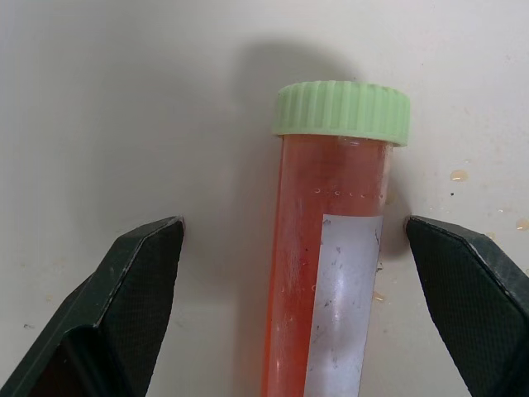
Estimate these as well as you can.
How wide must the gripper open to fit around the green cap? -> 0.012 meters
Looking at this picture, how long is the green cap? -> 0.034 meters
